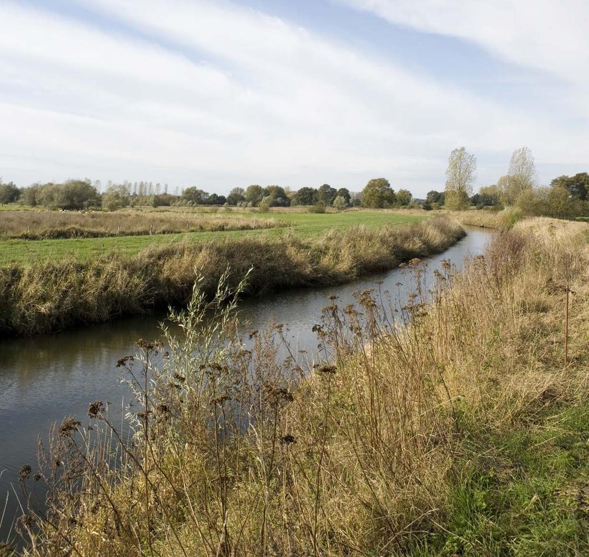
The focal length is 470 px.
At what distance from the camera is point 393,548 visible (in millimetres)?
2766

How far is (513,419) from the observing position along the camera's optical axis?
4.15 m

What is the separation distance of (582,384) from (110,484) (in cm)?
464

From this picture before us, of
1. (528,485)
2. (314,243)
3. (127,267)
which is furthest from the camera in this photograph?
(314,243)

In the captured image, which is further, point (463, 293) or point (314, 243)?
point (314, 243)

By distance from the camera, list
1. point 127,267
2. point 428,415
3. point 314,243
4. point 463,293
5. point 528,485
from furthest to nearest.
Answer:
point 314,243, point 127,267, point 463,293, point 428,415, point 528,485

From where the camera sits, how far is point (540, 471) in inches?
131

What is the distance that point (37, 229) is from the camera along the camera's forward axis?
1869 centimetres

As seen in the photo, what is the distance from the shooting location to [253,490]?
12.0 ft

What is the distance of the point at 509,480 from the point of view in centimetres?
331

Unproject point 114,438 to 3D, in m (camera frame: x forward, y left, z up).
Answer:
(5.76, 2.20, -1.96)

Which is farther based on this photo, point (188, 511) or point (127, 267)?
point (127, 267)

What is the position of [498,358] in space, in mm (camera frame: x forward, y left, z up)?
(5348, -2326, -906)

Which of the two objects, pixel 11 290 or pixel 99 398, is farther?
pixel 11 290

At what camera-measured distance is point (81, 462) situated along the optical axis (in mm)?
3998

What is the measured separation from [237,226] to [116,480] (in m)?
23.6

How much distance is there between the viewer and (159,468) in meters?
2.41

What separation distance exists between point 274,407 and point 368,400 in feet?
6.78

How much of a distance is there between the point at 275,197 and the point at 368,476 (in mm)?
77145

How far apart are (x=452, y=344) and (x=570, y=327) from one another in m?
2.32

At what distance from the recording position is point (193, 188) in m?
67.6

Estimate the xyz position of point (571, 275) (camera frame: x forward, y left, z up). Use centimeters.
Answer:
(988, -582, 5)

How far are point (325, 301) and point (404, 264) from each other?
7958 millimetres
